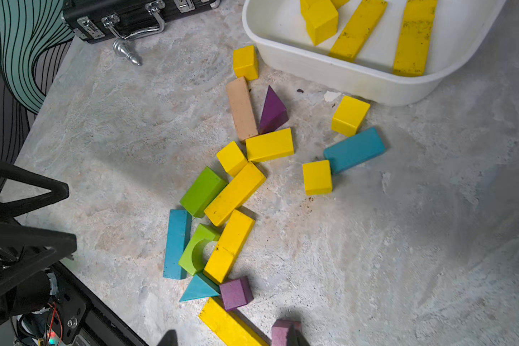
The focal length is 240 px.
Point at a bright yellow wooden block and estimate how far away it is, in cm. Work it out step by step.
Location: (231, 329)
Edges: (224, 342), (244, 323)
Size in pixels = √((244 - 224)² + (342 - 323)²) = 28 px
Physical size ≈ 3.3 cm
Depth = focal length × physical size / size in pixels = 240 × 3.3 / 28 = 28.3 cm
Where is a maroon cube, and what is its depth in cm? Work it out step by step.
Location: (236, 292)
Edges: (221, 297), (250, 288)
Size in pixels = √((250 - 221)² + (297 - 288)²) = 30 px
Physical size ≈ 3.6 cm
Depth = focal length × physical size / size in pixels = 240 × 3.6 / 30 = 28.8 cm
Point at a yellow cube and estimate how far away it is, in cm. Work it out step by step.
Location: (350, 112)
Edges: (336, 109), (361, 122)
Size in pixels = √((361 - 336)² + (122 - 109)²) = 28 px
Physical size ≈ 3.1 cm
Depth = focal length × physical size / size in pixels = 240 × 3.1 / 28 = 26.6 cm
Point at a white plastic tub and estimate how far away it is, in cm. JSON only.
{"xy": [467, 12], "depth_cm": 26.7}
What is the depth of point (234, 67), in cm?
34.0
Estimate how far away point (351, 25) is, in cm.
30.7
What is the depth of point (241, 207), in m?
0.329
